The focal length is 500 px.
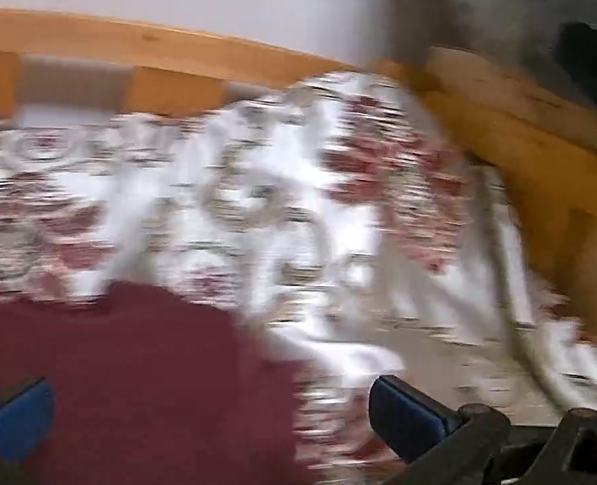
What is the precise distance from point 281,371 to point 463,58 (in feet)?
1.645

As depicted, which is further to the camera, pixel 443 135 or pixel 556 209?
pixel 443 135

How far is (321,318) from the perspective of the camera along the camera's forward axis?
317 mm

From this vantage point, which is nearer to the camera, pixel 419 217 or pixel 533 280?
pixel 533 280

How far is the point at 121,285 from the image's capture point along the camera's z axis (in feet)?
1.024

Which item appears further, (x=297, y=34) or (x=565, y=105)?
(x=297, y=34)

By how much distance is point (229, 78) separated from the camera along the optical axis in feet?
1.934

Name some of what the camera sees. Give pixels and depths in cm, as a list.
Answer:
- bed (272,211): 40.3 cm

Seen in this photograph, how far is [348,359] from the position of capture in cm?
27.9

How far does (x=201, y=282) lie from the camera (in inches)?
14.06

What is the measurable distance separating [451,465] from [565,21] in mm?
384

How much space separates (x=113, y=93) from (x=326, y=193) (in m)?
0.338

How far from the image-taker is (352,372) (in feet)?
0.891

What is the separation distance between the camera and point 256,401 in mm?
254

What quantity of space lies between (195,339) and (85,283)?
0.108 meters

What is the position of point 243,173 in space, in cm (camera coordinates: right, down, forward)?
(-4.9, -6.3, 44.9)

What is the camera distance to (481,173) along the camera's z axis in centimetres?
49.7

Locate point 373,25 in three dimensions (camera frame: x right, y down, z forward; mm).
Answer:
(121, -320, 682)
